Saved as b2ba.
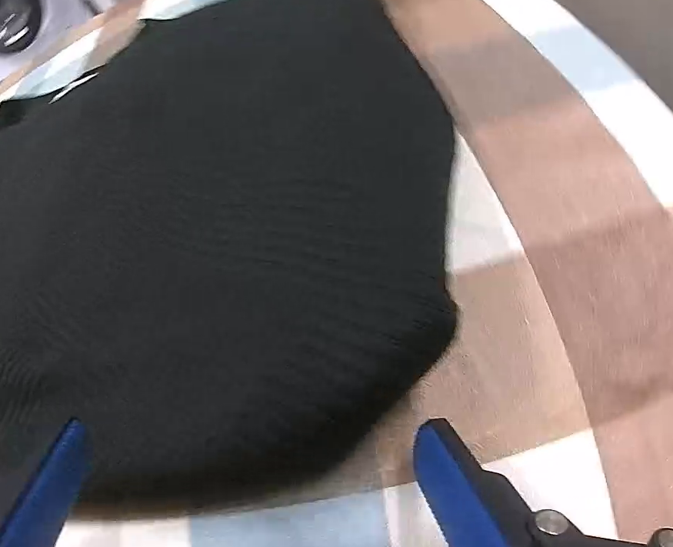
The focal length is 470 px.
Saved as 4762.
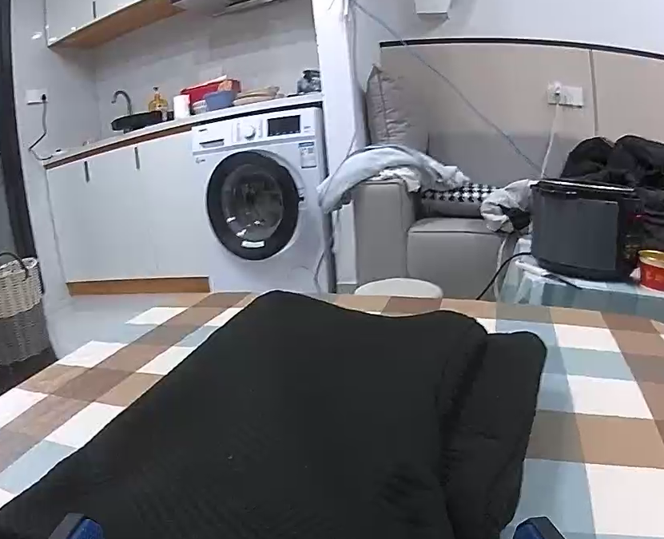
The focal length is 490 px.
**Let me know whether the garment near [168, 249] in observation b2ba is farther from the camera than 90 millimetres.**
yes

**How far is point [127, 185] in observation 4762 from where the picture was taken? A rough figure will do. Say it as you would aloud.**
two thousand nine hundred ninety-seven millimetres

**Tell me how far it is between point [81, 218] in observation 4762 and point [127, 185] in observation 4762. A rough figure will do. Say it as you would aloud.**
five hundred sixty-eight millimetres

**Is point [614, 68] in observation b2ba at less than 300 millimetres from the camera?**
yes

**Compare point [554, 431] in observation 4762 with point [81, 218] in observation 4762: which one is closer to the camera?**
point [554, 431] in observation 4762

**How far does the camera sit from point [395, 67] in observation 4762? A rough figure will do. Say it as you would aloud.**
two thousand eight hundred eighty-four millimetres

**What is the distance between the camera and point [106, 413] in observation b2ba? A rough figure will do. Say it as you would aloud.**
one hundred seventy millimetres

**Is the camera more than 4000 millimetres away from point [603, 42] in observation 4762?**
no

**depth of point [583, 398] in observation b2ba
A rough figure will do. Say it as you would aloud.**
one hundred thirty-five millimetres

